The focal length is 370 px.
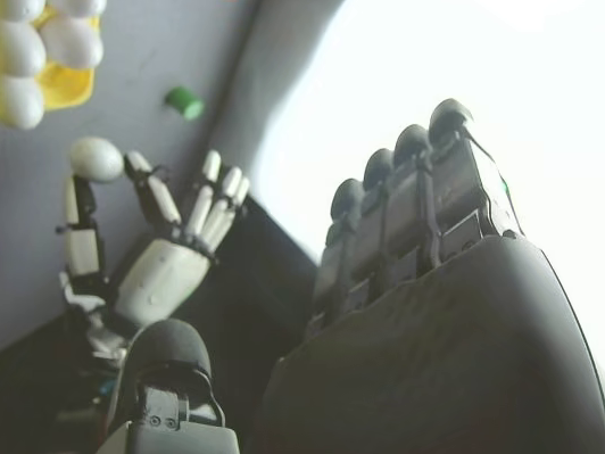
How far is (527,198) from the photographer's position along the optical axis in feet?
1.34

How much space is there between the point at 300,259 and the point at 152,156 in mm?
282

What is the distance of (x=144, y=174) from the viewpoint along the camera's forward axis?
0.32 m

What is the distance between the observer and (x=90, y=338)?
0.31 m

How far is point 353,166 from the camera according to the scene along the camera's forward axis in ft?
1.81

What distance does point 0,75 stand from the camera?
22.8 cm

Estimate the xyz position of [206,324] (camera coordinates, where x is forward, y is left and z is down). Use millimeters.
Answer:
(733, 184, 190)

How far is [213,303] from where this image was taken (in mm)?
746

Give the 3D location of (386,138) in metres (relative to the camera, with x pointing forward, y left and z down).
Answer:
(0.512, -0.117, -0.124)

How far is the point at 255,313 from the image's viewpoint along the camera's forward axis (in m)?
0.71

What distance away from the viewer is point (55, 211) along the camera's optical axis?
0.44m

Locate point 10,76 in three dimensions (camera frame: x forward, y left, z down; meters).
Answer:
(0.227, 0.163, -0.084)

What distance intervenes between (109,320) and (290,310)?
1.326 feet

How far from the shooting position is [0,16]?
0.668 feet

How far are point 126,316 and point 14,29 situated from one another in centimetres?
19.4
